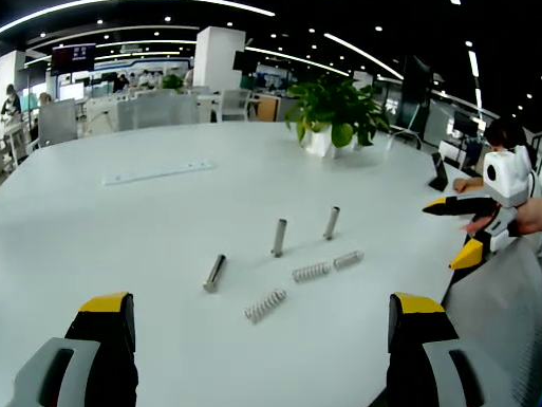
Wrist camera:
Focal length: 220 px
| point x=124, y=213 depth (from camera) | 34.0 cm |
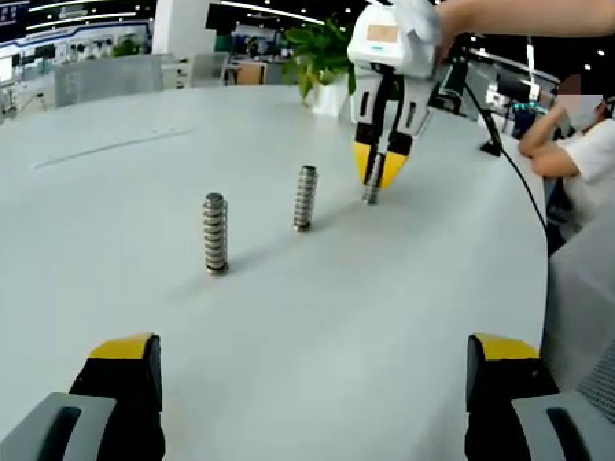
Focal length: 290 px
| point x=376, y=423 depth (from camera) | 12.0 cm |
